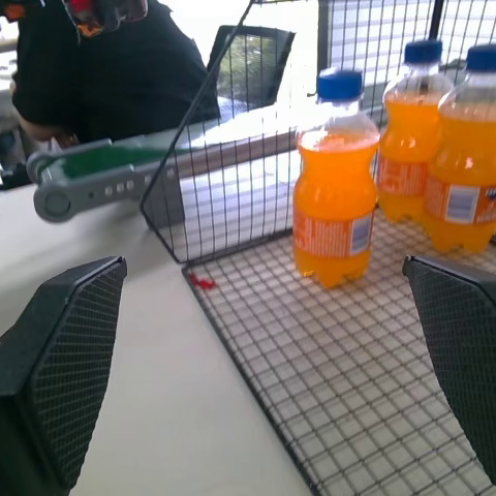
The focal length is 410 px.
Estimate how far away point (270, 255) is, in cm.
38.8
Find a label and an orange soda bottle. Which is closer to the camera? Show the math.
Label: pixel (456, 204), depth ≈ 32.8 cm
Orange soda bottle: pixel (410, 138), depth ≈ 36.1 cm
Compare the depths: 32.8 < 36.1
Closer: label
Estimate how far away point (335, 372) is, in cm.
26.7
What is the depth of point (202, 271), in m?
0.376
